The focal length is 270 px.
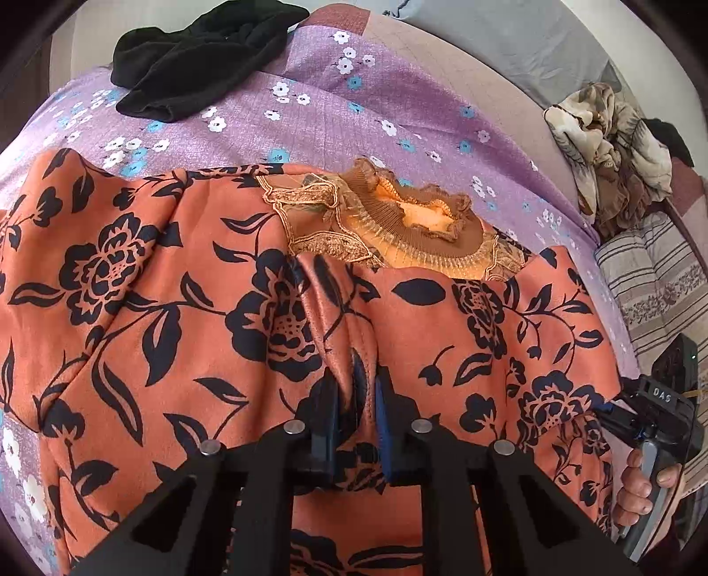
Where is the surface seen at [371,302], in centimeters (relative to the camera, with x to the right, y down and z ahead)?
(1.0, -0.1, 14.2)

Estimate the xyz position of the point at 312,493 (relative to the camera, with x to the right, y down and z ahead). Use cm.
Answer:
(-1.7, 8.0, 9.4)

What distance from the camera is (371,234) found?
189 millimetres

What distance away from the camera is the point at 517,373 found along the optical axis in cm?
15.5

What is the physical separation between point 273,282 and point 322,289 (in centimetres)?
2.8

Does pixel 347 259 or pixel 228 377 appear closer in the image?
pixel 228 377

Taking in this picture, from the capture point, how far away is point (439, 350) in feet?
0.45

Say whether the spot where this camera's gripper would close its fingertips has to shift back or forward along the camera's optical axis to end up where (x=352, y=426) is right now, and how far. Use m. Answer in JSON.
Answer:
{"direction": "back", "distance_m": 0.026}

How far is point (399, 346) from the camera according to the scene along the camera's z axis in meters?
0.13

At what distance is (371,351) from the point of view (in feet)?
0.39

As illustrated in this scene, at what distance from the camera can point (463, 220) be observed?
0.24m

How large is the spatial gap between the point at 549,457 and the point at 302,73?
516mm

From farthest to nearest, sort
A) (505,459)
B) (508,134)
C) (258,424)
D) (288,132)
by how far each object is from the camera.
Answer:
(508,134) → (288,132) → (258,424) → (505,459)

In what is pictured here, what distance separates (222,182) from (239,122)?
0.13 meters

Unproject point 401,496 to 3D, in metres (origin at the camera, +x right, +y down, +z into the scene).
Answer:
(0.024, 0.093, 0.107)

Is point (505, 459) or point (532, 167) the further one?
point (532, 167)

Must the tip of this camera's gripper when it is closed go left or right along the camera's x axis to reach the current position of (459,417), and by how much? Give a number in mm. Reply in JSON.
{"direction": "right", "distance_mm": 55}

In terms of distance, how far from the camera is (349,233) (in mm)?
182

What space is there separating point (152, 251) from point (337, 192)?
0.13m

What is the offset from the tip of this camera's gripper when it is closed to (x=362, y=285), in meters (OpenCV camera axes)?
(0.005, -0.045, 0.015)

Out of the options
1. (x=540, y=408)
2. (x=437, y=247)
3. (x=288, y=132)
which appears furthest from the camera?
(x=288, y=132)

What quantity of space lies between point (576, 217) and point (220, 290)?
27.14 inches

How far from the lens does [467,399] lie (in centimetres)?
13.0

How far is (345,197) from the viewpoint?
0.598 feet

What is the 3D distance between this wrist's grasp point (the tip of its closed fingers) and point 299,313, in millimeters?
42

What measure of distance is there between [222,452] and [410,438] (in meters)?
0.06

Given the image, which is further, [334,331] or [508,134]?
[508,134]
